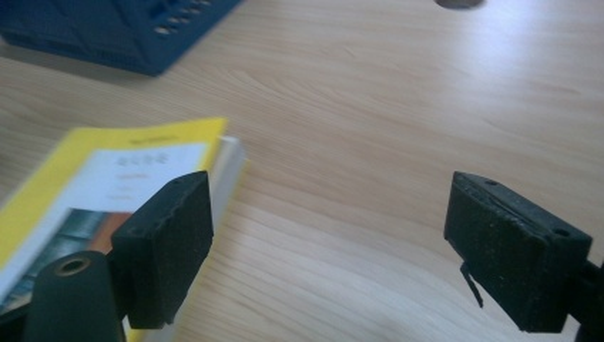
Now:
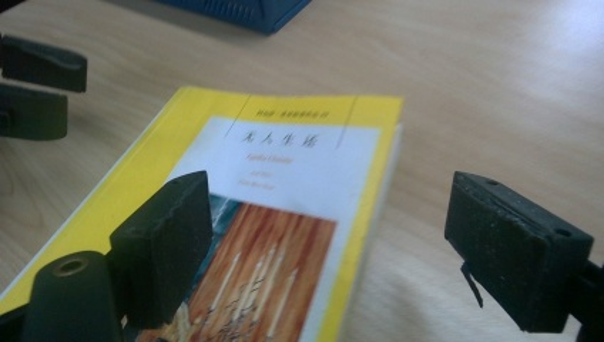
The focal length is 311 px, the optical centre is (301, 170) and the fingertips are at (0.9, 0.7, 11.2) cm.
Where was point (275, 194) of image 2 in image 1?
[134, 202]
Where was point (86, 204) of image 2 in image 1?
out of view
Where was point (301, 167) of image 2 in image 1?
[155, 179]
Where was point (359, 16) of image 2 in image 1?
[236, 54]
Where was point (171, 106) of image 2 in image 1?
[61, 145]
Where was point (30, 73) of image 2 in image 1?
out of view
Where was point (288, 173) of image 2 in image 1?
[145, 185]
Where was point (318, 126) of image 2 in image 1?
[171, 146]
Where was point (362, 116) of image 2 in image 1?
[198, 134]
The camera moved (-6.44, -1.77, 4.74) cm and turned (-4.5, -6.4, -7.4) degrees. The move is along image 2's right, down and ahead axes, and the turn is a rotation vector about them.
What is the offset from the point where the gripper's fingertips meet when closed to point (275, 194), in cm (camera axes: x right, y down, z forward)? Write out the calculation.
In image 1: (134, 202)
Lens distortion: small
With the camera's turn undone = (134, 202) rotated by (4.5, 6.4, 7.4) degrees = (176, 158)
Disparity in x = 176 - 275 = -99 px
Pixels from centre = 176 - 301 = -125 px
Depth = (focal length * move right - pixels from centre * move ahead) / disparity = (311 * (-6.44) - (-125) * 4.74) / (-99) = (-2002.84 - (-592.5)) / (-99) = -1410.34 / (-99) = 14.2 cm
Right of the camera = (x - centre x) * depth / focal length = (275 - 301) * 14.2 / 311 = -1.2 cm
Down from the camera = (y - centre y) * depth / focal length = (194 - 170) * 14.2 / 311 = 1.1 cm
Offset = (right, down, depth) - fingertips = (-1.2, 1.1, 14.2) - (0.9, 0.7, 11.2) = (-2.1, 0.4, 3.0) cm
Is that point where the fingertips would close? no
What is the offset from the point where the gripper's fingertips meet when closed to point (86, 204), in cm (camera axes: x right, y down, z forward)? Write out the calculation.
In image 1: out of view, so can't triangulate
Depth by eye ≈ 16.2 cm
Right of the camera = (x - centre x) * depth / focal length = (86 - 301) * 16.2 / 311 = -11.2 cm
Down from the camera = (y - centre y) * depth / focal length = (204 - 170) * 16.2 / 311 = 1.8 cm
Offset = (right, down, depth) - fingertips = (-11.2, 1.8, 16.2) - (0.9, 0.7, 11.2) = (-12.1, 1.1, 5.0) cm
Is that point where the fingertips would close? no
